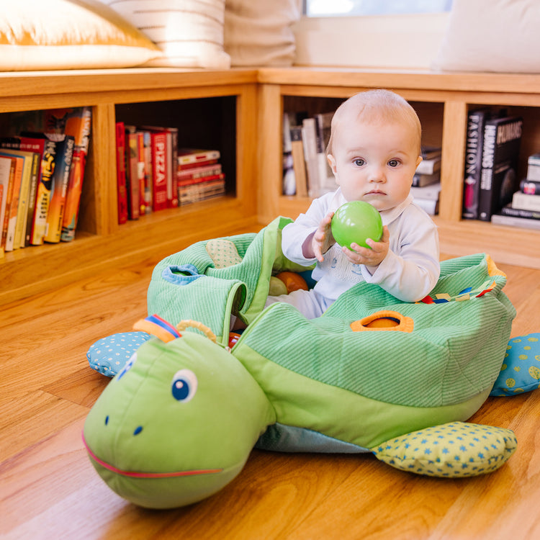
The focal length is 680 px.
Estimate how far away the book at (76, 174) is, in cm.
161.5
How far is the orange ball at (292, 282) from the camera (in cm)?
128.3
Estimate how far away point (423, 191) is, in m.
1.93
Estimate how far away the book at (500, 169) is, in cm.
185.9
